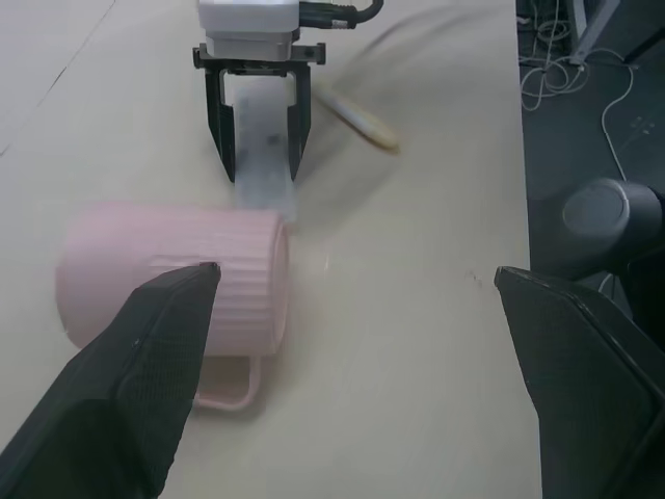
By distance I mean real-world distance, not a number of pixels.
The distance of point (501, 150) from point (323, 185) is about 6 inches.
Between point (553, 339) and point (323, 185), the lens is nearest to point (553, 339).
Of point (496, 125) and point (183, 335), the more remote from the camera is point (496, 125).
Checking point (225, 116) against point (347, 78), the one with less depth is point (225, 116).
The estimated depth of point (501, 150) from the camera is 13 inches.
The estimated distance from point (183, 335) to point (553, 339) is 3 inches.
